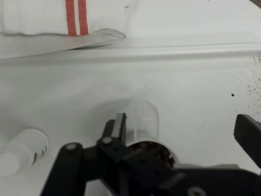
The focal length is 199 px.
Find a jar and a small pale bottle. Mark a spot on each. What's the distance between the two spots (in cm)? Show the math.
Jar: at (158, 152), depth: about 22.7 cm
Small pale bottle: at (22, 152), depth: about 22.0 cm
Difference in the image plane: about 15.1 cm
Depth difference = 22.7 - 22.0 = 0.7 cm
Distance = sqrt(difference in the image plane^2 + depth difference^2) = sqrt(15.1^2 + 0.7^2) = 15.1 cm
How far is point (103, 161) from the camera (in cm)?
11.1
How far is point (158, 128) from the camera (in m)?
0.297
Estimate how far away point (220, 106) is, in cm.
30.8
